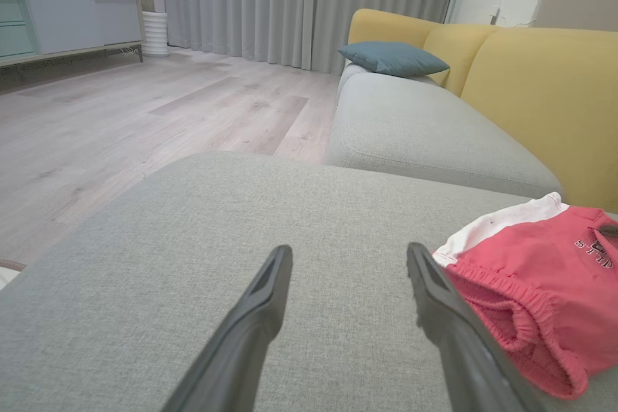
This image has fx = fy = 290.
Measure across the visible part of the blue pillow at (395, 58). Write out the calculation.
Real span: about 65.3 cm
Edges: (339, 49), (449, 67)
Span in pixels = sqrt((449 - 339)^2 + (67 - 49)^2) = 111 px
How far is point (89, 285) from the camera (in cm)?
21.6
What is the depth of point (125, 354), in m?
0.178
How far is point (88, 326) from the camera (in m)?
0.189
